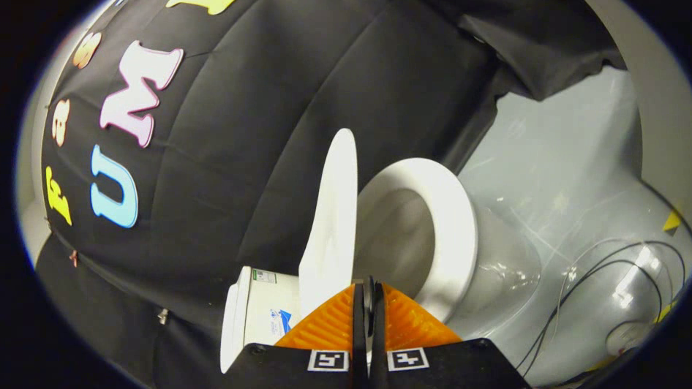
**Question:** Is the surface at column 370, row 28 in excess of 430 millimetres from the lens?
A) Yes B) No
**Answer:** A

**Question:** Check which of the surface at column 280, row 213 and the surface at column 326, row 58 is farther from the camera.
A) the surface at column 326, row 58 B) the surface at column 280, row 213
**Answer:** B

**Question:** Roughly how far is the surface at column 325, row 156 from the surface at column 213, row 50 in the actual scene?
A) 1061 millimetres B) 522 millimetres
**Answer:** B

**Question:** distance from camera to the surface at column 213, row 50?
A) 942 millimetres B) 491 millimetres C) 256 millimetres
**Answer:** B

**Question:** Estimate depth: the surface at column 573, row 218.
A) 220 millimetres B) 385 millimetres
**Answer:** B

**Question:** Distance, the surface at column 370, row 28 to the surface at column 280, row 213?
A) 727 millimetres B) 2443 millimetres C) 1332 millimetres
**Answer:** A

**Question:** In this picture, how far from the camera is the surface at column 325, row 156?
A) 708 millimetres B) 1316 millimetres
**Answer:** A

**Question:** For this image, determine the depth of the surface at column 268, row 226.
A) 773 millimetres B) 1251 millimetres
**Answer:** A

